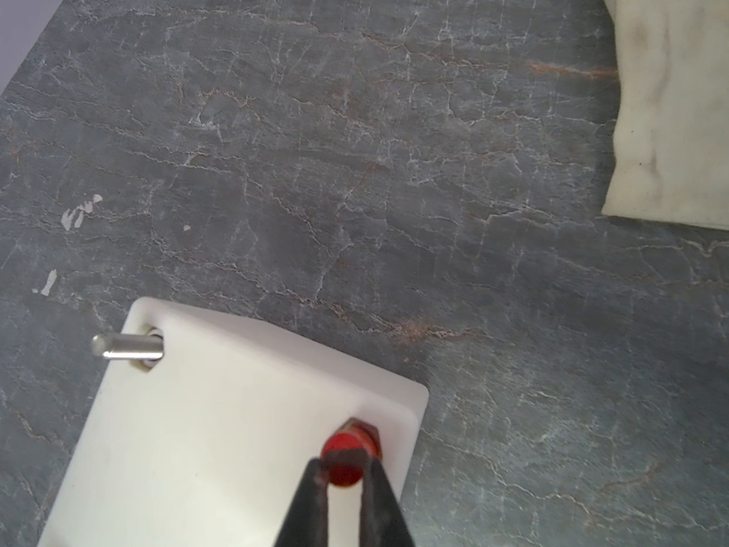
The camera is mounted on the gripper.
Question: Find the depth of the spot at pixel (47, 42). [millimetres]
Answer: 330

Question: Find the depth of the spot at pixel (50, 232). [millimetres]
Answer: 288

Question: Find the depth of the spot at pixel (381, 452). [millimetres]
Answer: 110

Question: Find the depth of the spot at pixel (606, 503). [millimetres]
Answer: 196

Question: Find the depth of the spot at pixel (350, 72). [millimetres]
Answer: 266

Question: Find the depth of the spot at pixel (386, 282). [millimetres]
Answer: 234

